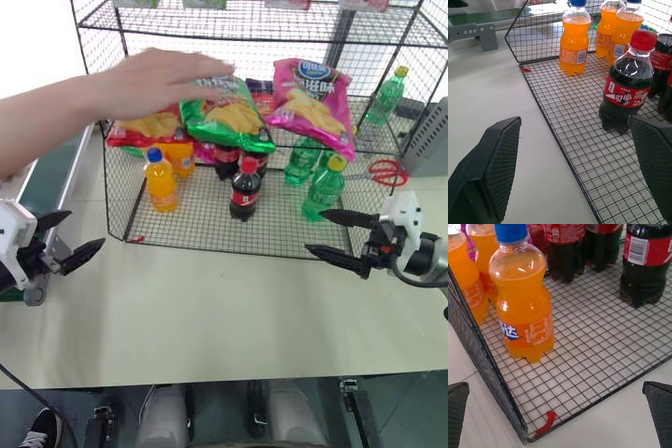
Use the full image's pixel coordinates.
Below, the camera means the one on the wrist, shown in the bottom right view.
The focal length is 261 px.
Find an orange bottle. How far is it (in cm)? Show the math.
Location: (521, 294)
Edges: (497, 292), (543, 286)
Size in the image = √((543 − 497)² + (292 − 286)²) = 46 px
Actual size ≈ 4.7 cm
Distance from the camera = focal length × actual size / size in the image = 261 × 4.7 / 46 = 26.7 cm
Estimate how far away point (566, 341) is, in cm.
34.1
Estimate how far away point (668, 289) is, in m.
0.38
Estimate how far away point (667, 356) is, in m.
0.29
